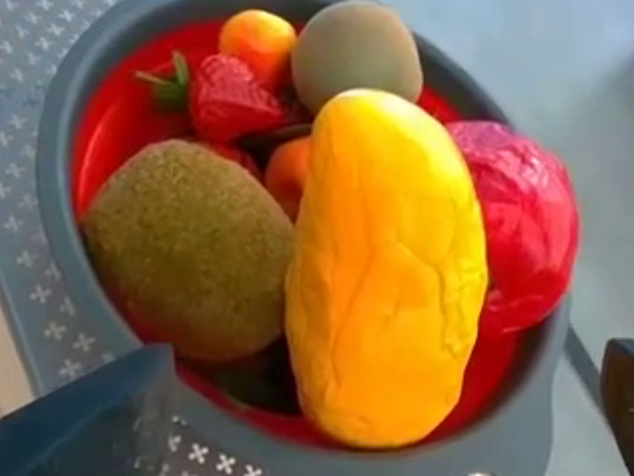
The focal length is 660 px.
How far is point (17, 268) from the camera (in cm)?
25.2
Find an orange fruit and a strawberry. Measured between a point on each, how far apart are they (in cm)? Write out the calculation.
Orange fruit: at (255, 39), depth ≈ 25.1 cm
Strawberry: at (233, 107), depth ≈ 23.8 cm
Difference in the image plane ≈ 3.0 cm
Depth difference = 25.1 - 23.8 = 1.3 cm
Total distance = √(difference in the image plane² + depth difference²) = √(3.0² + 1.3²) = 3.3 cm
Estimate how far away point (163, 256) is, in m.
0.186
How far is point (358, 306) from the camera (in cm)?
16.3
